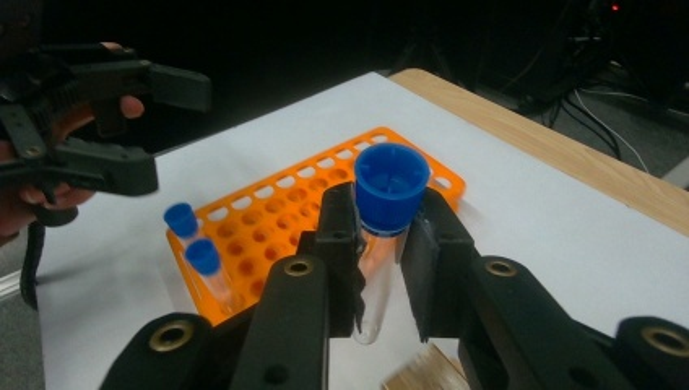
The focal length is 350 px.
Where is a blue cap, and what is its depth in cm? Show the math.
Position in the image: (390, 166)
Opposite edges: (392, 143), (392, 234)
Size in the image = 234 - 143 = 91 px
Actual size ~ 2.1 cm
Distance = focal length * actual size / size in the image = 350 * 2.1 / 91 = 8.1 cm
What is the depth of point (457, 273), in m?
0.073
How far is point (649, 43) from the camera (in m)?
1.453
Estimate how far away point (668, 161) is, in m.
1.326
